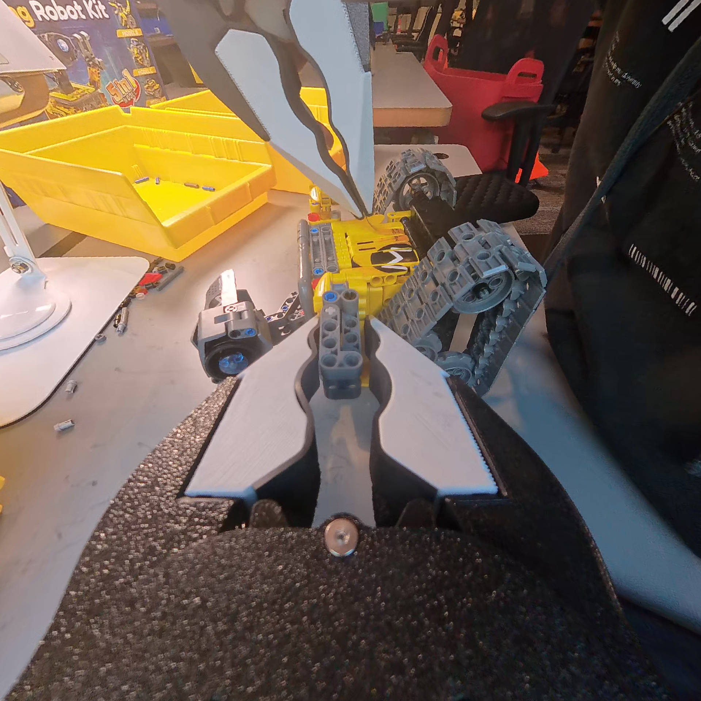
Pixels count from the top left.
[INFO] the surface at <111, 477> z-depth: 19.2 cm
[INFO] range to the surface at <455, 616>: 4.3 cm
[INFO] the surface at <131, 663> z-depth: 3.9 cm
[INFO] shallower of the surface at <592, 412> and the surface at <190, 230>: the surface at <592, 412>
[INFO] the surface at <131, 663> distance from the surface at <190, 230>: 38.0 cm
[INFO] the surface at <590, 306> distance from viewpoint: 20.2 cm
